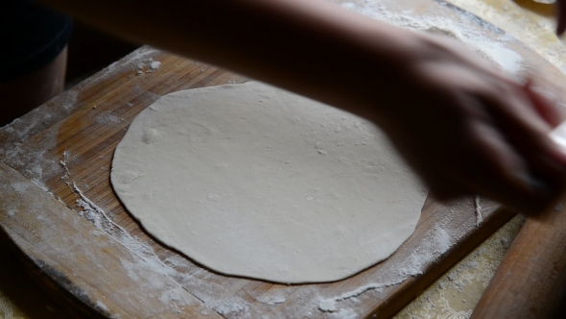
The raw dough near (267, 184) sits 0.827 m from the camera.
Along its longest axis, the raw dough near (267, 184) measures 0.290 m.
